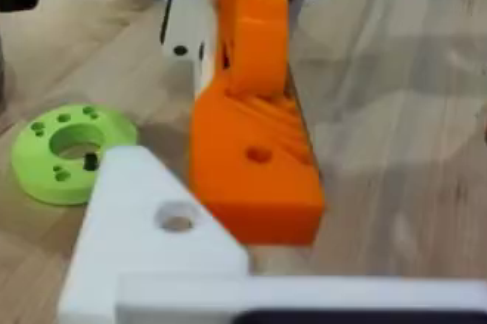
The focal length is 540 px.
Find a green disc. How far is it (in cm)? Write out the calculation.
Position in the image: (65, 139)
Edge pixels: (30, 195), (102, 108)
Span in the image = √((102 − 30)² + (195 − 108)²) = 113 px
Physical span ≈ 8.4 cm
Depth = focal length × physical span ÷ span in the image = 540 × 8.4 ÷ 113 = 40.1 cm
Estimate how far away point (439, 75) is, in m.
0.517
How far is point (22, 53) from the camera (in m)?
0.505
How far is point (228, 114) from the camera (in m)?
0.180
